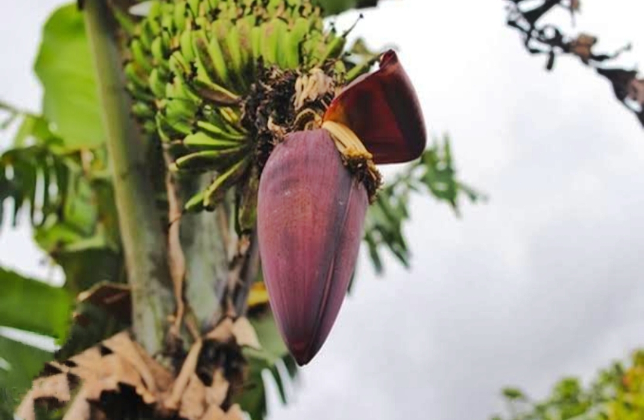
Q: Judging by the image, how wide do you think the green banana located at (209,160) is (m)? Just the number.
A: 0.02
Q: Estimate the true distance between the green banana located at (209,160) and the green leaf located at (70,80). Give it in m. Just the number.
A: 1.70
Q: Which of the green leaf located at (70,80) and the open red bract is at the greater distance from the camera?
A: green leaf
